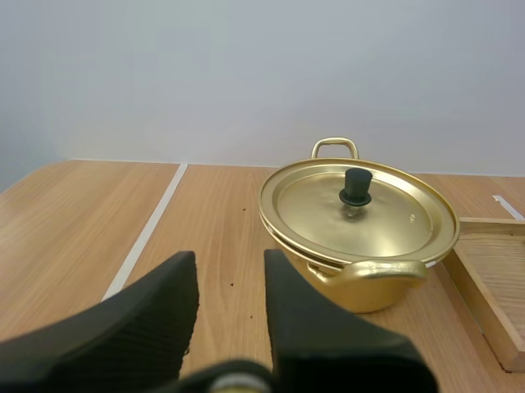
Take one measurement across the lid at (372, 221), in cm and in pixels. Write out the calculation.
Physical size ≈ 16.6 cm
Edges: (279, 169), (439, 259)
Apparent size = √((439 − 279)² + (259 − 169)²) = 184 px
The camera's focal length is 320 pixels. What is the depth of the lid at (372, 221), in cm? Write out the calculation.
Distance = focal length × physical size / apparent size = 320 × 16.6 / 184 = 28.9 cm
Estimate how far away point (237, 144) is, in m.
0.478
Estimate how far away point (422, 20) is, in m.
0.377
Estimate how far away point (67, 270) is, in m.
0.310
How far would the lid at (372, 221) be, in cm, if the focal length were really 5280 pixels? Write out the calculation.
Distance = focal length × physical size / apparent size = 5280 × 16.6 / 184 = 476.3 cm
